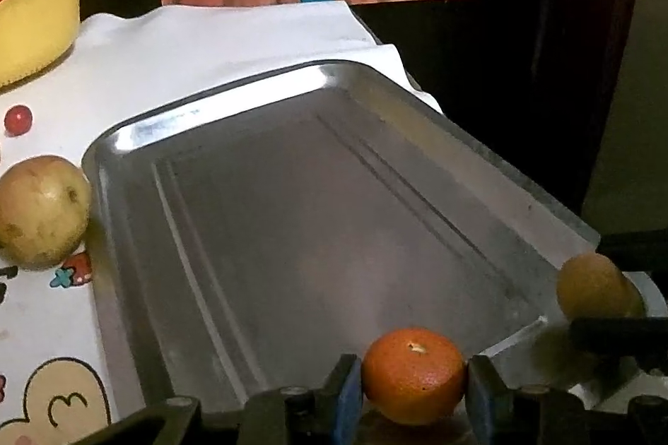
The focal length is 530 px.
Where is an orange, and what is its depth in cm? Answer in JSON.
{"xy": [414, 371], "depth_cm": 15.4}
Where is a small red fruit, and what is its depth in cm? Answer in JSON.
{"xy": [18, 120], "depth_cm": 30.9}
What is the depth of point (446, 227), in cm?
24.7
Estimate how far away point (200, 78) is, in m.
0.390
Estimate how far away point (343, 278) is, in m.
0.221
